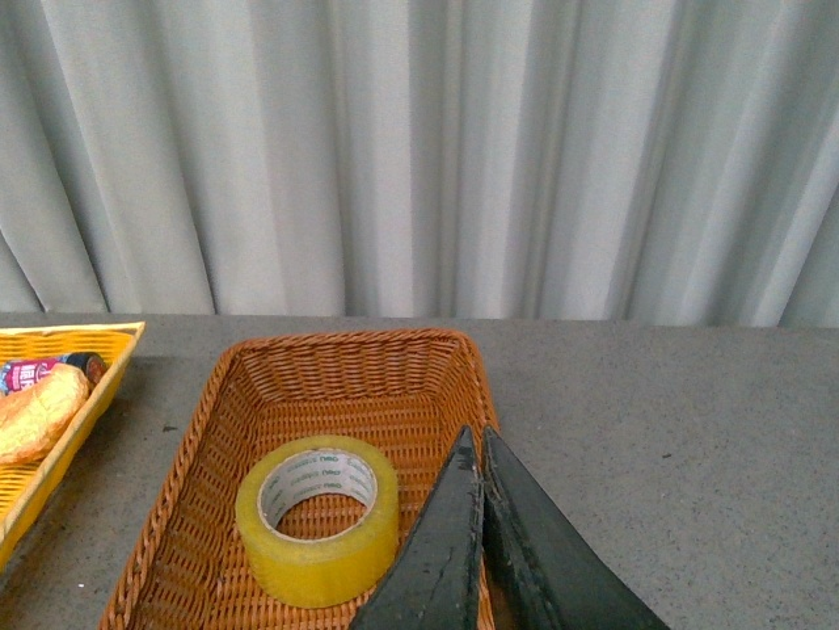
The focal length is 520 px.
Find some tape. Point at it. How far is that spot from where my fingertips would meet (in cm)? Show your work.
Where the fingertips would meet: at (461, 438), depth: about 10.0 cm
Tape: at (324, 571), depth: about 31.9 cm
Ahead = object depth - fingertip depth = 31.9 - 10.0 = 21.9 cm
Right of the fingertips: about -6.7 cm
Down from the fingertips: about 13.1 cm
Distance = sqrt(ahead^2 + right^2 + down^2) = sqrt(21.9^2 + (-6.7)^2 + 13.1^2) = 26.4 cm
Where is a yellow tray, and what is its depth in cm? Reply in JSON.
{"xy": [33, 491], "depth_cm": 37.0}
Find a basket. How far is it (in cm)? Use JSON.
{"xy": [400, 390], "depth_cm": 52.4}
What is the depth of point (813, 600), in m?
0.355
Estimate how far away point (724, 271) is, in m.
0.647
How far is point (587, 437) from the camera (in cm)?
48.8
